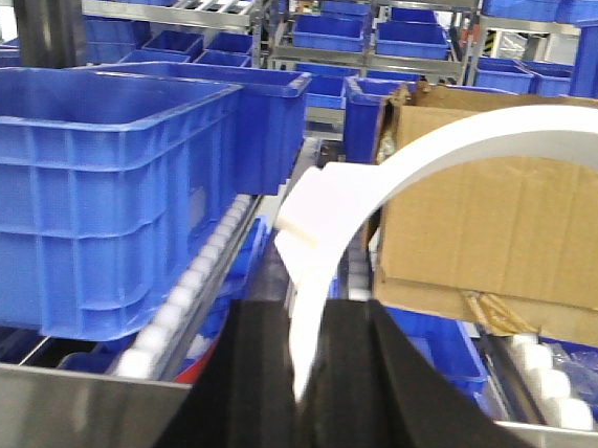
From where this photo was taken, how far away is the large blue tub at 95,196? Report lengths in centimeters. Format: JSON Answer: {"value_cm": 39.8}
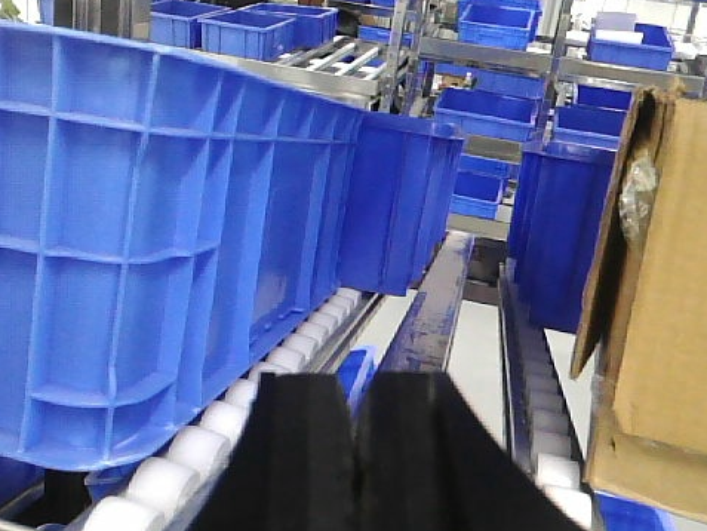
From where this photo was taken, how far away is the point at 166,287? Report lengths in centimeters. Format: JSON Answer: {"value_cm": 33.6}
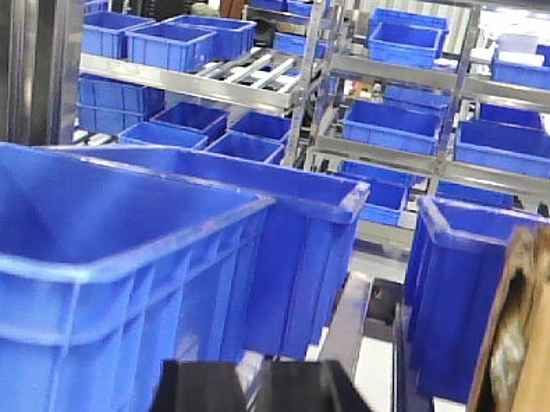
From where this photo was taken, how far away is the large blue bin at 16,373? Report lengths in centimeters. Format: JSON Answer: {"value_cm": 29.4}
